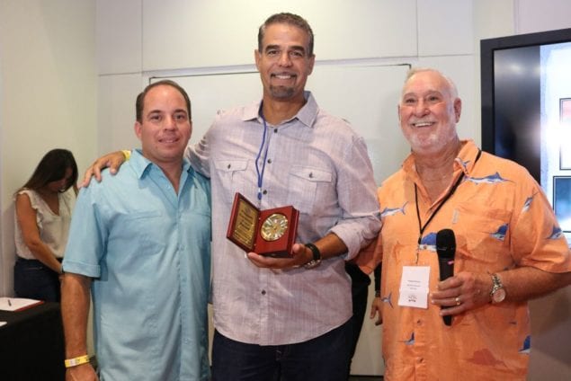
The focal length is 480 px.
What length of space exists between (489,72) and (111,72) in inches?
113

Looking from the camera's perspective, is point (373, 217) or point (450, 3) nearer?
point (373, 217)

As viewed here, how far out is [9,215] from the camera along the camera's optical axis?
126 inches

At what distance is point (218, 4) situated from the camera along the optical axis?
3.74 meters

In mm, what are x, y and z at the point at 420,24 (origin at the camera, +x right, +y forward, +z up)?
(966, 3449, 1188)

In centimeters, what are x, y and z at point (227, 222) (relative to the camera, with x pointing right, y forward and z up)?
(-20, 171, -11)

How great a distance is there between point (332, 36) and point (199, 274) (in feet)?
8.02

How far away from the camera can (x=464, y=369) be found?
1584 mm

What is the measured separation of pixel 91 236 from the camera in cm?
164

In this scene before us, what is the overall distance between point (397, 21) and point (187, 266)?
2602 millimetres

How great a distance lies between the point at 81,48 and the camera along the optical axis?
3.83 metres

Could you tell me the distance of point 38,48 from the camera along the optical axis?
3.46 meters

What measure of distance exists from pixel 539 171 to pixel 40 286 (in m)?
3.18

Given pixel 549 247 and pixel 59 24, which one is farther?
pixel 59 24

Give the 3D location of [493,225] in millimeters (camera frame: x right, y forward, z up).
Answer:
(687, 1594, -115)

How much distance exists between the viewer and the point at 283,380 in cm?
169

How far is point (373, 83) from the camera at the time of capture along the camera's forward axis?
356cm

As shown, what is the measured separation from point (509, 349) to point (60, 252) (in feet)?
9.70

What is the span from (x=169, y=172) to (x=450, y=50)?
96.5 inches

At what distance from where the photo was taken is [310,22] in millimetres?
3613

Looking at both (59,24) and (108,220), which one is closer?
(108,220)
